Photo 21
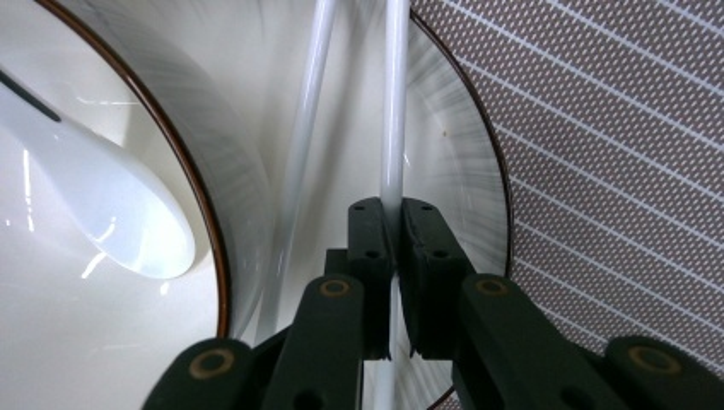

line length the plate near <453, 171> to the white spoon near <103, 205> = 12 cm
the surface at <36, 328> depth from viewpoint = 12 cm
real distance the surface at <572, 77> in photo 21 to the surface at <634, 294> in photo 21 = 8 cm
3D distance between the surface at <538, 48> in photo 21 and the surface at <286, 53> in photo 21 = 8 cm
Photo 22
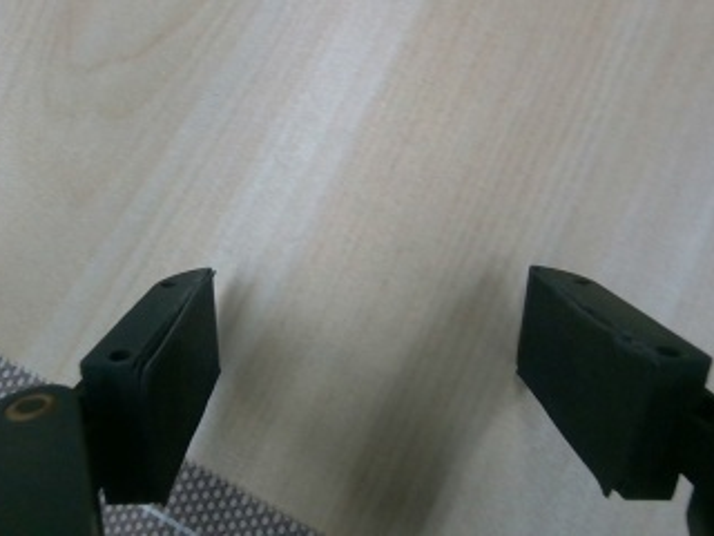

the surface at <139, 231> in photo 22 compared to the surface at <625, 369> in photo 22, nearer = the surface at <625, 369> in photo 22
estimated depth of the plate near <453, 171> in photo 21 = 13 cm
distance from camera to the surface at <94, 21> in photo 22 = 12 cm
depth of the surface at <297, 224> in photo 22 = 11 cm
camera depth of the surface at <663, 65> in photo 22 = 12 cm
